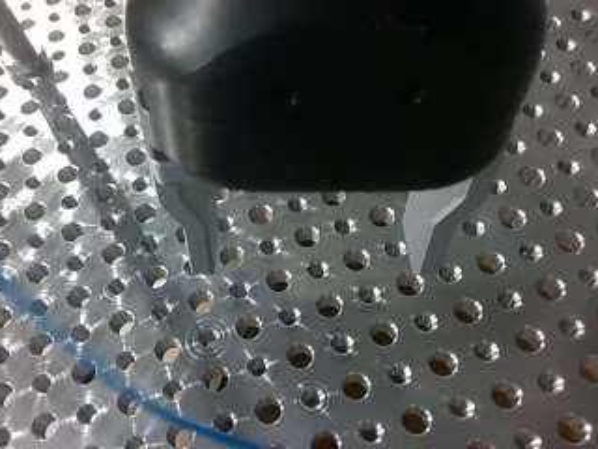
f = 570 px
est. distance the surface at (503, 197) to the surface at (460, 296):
4.2 cm
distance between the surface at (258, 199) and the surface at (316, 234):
2.7 cm
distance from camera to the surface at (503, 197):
20.7 cm
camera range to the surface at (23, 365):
18.9 cm
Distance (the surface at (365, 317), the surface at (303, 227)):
4.1 cm
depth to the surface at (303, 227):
20.8 cm
